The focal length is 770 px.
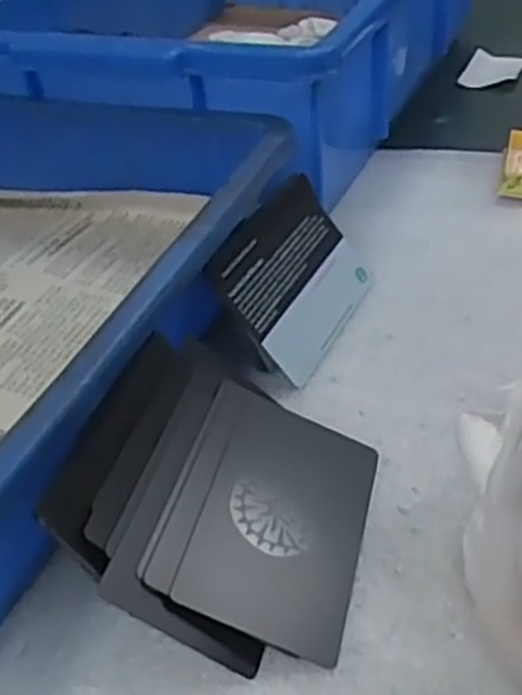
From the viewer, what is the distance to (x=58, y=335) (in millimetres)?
346

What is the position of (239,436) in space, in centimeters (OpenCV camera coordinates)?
(-0.8, 3.2, 27.5)

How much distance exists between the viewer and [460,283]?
0.365 meters

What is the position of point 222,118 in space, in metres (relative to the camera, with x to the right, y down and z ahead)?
(-0.019, -0.111, 0.370)

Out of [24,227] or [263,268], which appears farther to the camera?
[24,227]

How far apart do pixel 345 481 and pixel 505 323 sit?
116 millimetres

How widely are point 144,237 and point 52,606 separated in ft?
0.674

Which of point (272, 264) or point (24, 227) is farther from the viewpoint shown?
point (24, 227)

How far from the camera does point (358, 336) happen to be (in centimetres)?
34.0

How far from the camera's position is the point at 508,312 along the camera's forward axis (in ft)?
1.128

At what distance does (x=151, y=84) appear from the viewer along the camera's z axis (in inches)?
14.68

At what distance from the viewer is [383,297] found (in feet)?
1.175

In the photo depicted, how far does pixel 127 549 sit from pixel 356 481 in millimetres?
88

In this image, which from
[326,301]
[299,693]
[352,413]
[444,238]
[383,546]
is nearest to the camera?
[299,693]

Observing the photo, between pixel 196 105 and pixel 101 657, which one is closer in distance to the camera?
pixel 101 657

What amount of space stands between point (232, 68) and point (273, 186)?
0.063m

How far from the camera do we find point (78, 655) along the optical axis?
0.237m

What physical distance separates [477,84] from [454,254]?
0.220 metres

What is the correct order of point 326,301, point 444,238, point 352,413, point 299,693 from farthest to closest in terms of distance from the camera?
point 444,238 > point 326,301 > point 352,413 > point 299,693

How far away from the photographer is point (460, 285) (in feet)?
1.190

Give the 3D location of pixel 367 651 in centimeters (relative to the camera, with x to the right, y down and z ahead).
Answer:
(3.2, 9.1, 23.0)

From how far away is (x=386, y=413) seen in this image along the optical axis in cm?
30.3

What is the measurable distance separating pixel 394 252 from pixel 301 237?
66 millimetres
